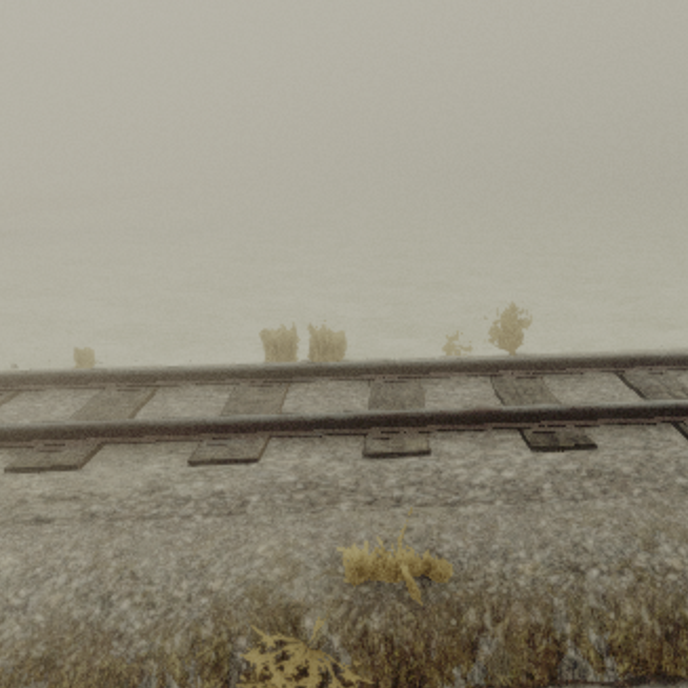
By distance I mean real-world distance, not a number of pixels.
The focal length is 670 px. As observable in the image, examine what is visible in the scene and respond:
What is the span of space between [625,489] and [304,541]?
249 centimetres

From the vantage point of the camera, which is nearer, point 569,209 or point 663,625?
point 663,625

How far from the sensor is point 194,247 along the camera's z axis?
2767cm

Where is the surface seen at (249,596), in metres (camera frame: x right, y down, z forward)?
(-0.56, 1.57, 4.32)

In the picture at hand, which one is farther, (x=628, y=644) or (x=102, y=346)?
(x=102, y=346)

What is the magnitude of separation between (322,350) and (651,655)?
19.9ft

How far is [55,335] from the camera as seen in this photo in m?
15.5

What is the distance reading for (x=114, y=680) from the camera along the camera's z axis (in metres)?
4.20

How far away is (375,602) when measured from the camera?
421 cm

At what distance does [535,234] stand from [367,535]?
28.0 m

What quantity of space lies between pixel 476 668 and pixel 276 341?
589cm

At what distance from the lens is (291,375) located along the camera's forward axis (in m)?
7.55

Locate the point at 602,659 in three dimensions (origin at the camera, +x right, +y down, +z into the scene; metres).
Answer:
(1.61, 1.95, 3.96)

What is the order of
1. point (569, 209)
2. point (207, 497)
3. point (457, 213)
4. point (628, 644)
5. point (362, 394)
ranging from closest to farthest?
point (628, 644) < point (207, 497) < point (362, 394) < point (457, 213) < point (569, 209)

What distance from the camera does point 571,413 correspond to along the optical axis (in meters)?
5.87

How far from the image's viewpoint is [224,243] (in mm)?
28702

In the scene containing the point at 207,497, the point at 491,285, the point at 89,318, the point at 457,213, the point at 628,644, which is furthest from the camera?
the point at 457,213

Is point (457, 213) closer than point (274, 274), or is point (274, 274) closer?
point (274, 274)

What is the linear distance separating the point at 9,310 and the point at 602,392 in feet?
50.5
